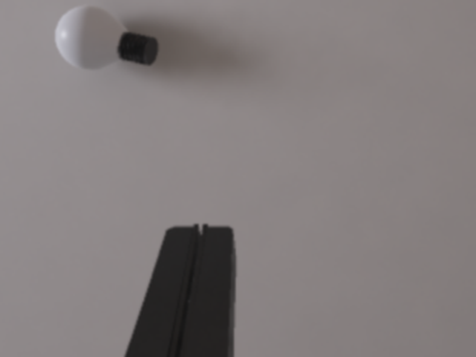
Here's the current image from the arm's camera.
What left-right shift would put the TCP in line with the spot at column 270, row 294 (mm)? Right 10 millimetres
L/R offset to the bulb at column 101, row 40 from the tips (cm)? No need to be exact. Left 5 centimetres
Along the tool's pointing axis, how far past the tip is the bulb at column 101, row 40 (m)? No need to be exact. ~0.11 metres
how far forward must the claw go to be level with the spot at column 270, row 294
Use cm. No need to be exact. ~6 centimetres
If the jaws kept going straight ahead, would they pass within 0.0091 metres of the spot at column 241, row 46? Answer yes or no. No
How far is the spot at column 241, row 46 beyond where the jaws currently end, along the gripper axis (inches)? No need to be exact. ~5 inches
